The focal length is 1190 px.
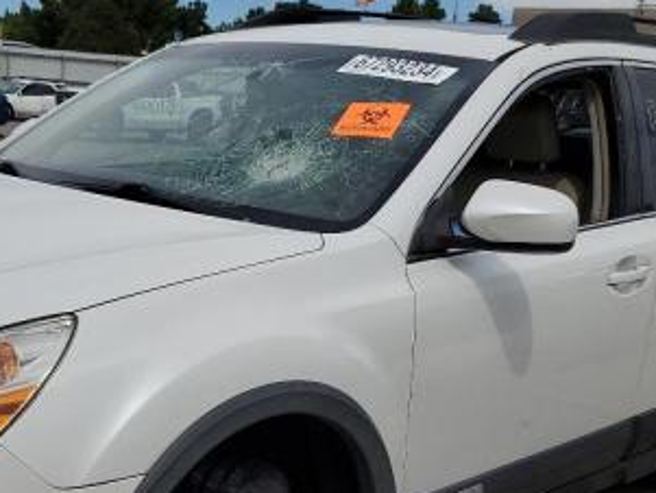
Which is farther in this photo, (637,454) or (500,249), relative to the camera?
(637,454)

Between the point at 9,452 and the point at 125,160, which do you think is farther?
the point at 125,160

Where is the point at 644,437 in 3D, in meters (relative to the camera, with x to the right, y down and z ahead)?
(1.03, 0.63, 4.02)

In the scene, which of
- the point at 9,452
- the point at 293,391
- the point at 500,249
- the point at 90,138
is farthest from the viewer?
the point at 90,138

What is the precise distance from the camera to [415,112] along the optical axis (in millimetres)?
3244

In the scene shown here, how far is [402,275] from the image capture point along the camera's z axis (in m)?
2.88

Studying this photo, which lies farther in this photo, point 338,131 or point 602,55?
point 602,55

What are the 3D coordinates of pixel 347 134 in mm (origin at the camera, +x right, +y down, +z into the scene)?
(48, -296, 3216)

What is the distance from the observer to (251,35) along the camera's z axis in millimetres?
3994

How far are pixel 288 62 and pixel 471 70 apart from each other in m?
0.58

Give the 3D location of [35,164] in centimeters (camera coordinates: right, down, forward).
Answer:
(-88, -25, 353)

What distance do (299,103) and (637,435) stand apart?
1573 mm

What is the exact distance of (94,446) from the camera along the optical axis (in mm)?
2118

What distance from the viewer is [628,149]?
3927mm

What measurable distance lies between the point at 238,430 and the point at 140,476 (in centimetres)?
27

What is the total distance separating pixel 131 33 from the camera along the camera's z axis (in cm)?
7898

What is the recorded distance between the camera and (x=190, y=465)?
2.28m

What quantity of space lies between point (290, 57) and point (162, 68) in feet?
1.79

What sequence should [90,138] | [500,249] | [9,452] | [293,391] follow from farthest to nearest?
[90,138], [500,249], [293,391], [9,452]

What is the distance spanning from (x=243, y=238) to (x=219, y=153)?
656 mm

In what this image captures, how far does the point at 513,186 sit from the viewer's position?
3.00 metres

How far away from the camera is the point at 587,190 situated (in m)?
3.83

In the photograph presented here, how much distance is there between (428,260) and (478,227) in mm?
143
